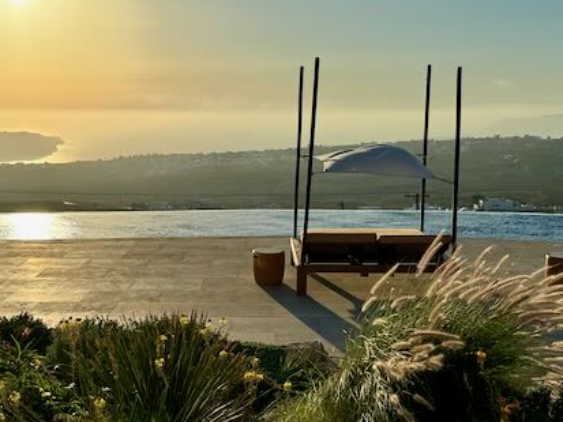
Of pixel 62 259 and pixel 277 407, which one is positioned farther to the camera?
pixel 62 259

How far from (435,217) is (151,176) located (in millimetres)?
16999

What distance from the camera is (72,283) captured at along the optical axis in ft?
30.7

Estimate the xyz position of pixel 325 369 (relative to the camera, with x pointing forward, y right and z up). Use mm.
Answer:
(5330, 323, -1192)

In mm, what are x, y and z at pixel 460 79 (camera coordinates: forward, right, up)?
(10115, 2429, 1785)

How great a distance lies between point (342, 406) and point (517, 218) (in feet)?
43.5

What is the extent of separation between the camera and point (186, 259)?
11.3 metres

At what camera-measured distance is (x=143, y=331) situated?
452cm

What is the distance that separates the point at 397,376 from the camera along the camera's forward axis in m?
3.49

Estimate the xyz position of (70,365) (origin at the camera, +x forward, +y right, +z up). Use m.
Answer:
(4.87, -1.48, -1.08)

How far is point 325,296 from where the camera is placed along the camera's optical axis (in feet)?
30.1

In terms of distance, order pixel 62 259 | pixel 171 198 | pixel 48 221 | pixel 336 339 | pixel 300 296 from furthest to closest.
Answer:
pixel 171 198
pixel 48 221
pixel 62 259
pixel 300 296
pixel 336 339

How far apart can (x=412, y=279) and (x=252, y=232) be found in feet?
28.8

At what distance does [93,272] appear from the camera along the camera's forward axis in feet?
33.2

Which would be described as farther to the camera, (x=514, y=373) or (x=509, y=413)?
(x=514, y=373)

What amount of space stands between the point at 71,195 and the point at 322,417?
15767 mm

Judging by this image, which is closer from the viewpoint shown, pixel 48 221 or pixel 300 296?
pixel 300 296

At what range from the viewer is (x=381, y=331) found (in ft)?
14.3

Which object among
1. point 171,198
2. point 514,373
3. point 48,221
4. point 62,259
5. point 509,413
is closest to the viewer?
point 509,413

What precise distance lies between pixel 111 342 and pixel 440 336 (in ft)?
6.41

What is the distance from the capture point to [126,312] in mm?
7843

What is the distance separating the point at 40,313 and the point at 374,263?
13.5 feet

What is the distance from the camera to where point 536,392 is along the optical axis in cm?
398
